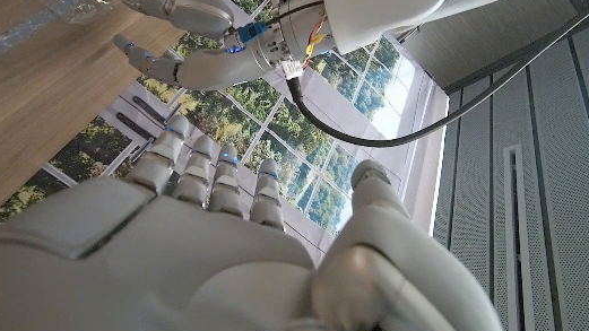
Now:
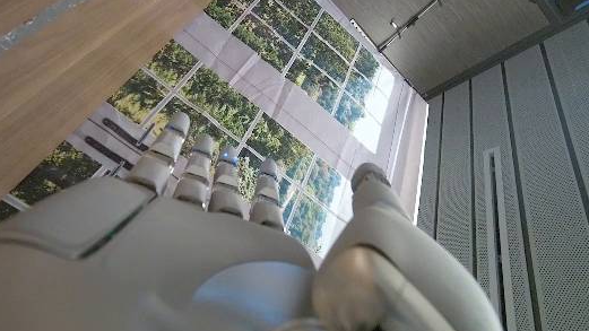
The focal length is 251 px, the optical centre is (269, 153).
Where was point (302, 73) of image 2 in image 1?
[322, 61]
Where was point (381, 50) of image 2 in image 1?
[400, 42]
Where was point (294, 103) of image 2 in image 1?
[314, 90]
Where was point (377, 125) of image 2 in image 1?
[396, 116]
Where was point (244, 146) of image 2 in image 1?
[266, 129]
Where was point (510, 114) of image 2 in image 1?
[533, 111]
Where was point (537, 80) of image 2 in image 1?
[564, 76]
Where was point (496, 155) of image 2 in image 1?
[517, 153]
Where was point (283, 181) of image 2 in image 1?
[303, 166]
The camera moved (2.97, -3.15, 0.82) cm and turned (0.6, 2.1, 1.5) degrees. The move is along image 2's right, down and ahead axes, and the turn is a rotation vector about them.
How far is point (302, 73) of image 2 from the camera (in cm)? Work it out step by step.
In image 1: (322, 61)
Lens distortion: small, but non-square pixels can throw off triangulation
Estimated depth ≈ 81.1 cm
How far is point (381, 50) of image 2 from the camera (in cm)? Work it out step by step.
In image 1: (400, 42)
Lens distortion: small, but non-square pixels can throw off triangulation
Estimated depth ≈ 203.0 cm
